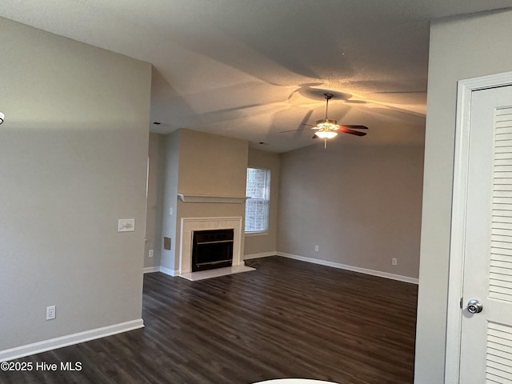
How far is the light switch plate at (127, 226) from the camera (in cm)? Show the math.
Edges: (117, 225), (134, 225)
Physical size: about 17.8 cm
Apparent size = 134 - 117 = 17 px
Focal length: about 340 px
Depth = focal length * physical size / apparent size = 340 * 17.8 / 17 = 356.0 cm
